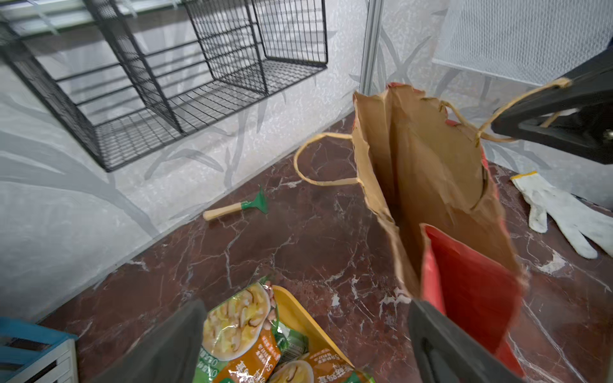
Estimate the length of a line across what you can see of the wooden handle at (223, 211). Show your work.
Actual size ≈ 8.9 cm
Opposite edges: (203, 216), (241, 207)
Apparent size = √((241 - 203)² + (216 - 207)²) = 39 px
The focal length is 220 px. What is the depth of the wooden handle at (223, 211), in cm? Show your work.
Distance from the camera = focal length × actual size / apparent size = 220 × 8.9 / 39 = 50.2 cm
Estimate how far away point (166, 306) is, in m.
0.404
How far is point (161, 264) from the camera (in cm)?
45.8
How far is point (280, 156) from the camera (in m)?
0.657
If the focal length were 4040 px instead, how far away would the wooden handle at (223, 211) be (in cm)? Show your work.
Distance from the camera = focal length × actual size / apparent size = 4040 × 8.9 / 39 = 921.9 cm
